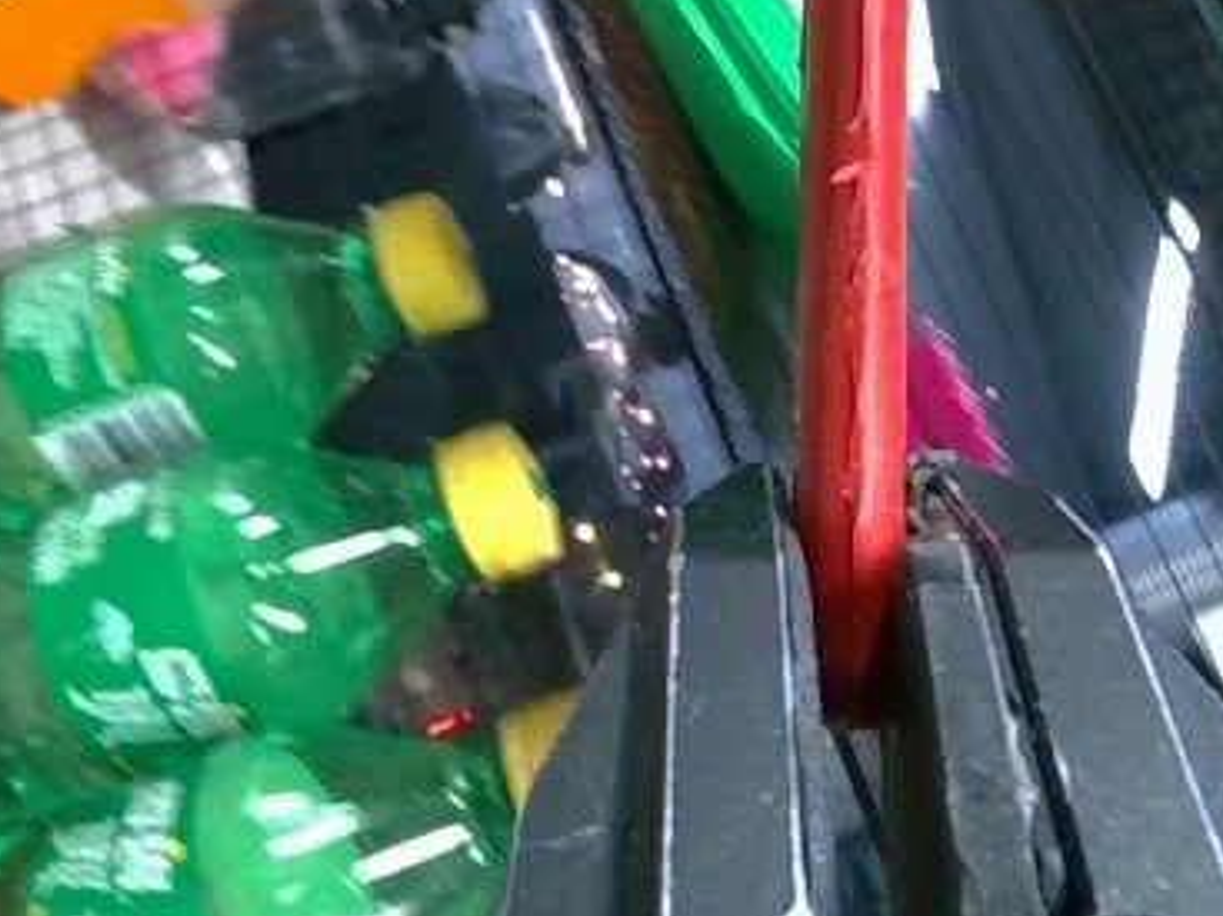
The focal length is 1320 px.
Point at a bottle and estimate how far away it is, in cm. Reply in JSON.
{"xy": [204, 601], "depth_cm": 26.0}
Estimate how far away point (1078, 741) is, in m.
0.066
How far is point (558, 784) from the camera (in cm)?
7.0
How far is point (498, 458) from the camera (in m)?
0.281
